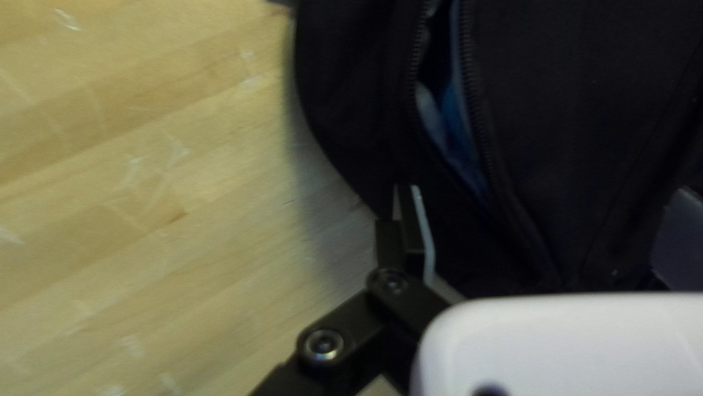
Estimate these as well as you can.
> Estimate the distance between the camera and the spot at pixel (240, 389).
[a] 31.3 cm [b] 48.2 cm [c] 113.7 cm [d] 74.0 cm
[a]
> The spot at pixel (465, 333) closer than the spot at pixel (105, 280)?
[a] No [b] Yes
[b]
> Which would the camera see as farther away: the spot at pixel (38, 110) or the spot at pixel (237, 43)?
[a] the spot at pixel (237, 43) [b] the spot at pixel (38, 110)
[a]
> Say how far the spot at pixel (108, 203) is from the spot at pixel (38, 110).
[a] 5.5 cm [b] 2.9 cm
[a]
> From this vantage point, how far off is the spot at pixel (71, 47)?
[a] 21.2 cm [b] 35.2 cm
[a]
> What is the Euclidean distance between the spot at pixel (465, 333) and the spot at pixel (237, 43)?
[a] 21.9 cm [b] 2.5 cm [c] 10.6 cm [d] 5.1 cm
[a]
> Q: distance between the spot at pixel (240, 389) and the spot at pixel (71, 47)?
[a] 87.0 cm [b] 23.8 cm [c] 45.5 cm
[b]
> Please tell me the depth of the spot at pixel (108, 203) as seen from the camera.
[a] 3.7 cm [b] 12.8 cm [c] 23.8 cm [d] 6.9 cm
[c]
